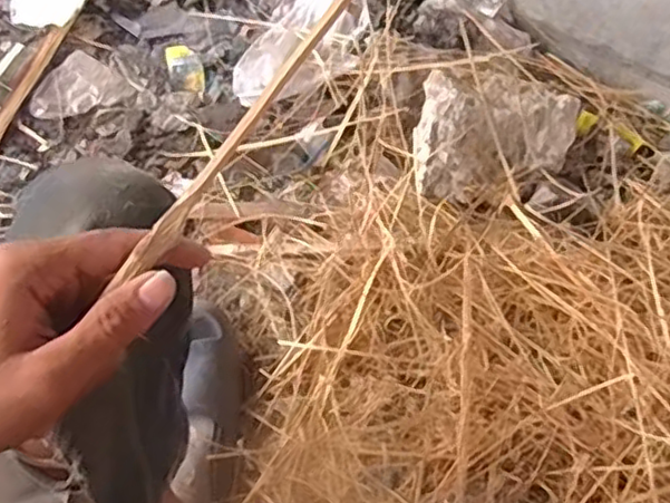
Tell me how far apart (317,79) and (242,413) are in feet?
1.70

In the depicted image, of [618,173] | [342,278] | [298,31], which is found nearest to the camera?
[342,278]

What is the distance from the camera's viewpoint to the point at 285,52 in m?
1.12

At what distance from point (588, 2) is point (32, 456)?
96.3 centimetres

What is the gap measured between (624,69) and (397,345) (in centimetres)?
57.9

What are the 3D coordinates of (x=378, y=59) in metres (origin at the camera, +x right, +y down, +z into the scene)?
(0.066, -0.290, 1.094)

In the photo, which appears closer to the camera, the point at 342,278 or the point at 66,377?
the point at 66,377

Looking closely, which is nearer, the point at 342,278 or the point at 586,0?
the point at 342,278

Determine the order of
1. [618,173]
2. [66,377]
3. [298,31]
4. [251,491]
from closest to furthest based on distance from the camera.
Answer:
[66,377] < [251,491] < [618,173] < [298,31]

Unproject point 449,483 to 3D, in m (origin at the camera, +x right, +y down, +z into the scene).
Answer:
(0.127, 0.256, 0.804)

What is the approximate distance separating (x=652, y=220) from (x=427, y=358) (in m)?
0.37

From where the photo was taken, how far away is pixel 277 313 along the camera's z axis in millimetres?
923

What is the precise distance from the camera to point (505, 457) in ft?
2.74

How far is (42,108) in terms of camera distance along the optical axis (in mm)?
1101

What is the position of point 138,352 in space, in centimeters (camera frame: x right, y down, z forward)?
(-12.7, 6.6, 47.0)

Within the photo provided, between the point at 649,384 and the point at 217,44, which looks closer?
the point at 649,384

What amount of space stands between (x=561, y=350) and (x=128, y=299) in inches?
26.63

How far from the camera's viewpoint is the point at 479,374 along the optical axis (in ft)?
2.81

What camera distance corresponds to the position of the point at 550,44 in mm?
1128

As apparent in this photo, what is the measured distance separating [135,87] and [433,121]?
48.2 centimetres

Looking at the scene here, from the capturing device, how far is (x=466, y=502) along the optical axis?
0.80 m

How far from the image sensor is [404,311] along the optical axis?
88.1 centimetres

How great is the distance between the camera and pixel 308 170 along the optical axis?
1.06 meters
